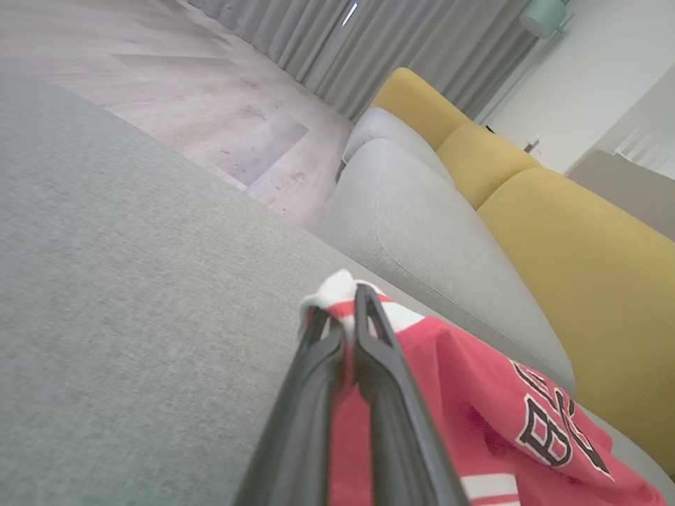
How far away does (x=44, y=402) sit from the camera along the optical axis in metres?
0.12

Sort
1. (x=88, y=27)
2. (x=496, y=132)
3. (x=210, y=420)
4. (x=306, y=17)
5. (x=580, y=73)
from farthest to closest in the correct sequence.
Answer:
(x=306, y=17) > (x=496, y=132) > (x=580, y=73) > (x=88, y=27) > (x=210, y=420)

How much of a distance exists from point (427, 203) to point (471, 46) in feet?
9.81

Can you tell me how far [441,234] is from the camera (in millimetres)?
719

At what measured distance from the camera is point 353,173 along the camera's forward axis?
1.12 m

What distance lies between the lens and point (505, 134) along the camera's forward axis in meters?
2.56

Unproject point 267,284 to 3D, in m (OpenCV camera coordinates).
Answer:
(-0.050, 0.023, 0.249)

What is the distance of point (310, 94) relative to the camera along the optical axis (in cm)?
317.6

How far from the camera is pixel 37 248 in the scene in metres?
0.17

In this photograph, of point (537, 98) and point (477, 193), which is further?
point (537, 98)

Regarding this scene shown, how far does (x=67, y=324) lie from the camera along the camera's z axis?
151 mm

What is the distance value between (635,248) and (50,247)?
3.522ft

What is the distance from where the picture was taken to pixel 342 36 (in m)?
3.16

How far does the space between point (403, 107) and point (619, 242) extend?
2.04 meters

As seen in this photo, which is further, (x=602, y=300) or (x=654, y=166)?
(x=654, y=166)

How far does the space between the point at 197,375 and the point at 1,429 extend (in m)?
0.07

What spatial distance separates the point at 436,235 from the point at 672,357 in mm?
496

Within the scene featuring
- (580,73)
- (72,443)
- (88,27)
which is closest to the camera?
(72,443)

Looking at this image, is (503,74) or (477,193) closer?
(477,193)

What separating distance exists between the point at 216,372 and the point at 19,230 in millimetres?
124

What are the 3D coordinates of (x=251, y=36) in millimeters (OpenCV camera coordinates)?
(-789, -1994, 3212)

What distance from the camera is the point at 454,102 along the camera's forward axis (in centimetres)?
332.3

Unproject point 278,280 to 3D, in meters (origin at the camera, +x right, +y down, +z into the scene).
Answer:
(-0.044, 0.020, 0.260)
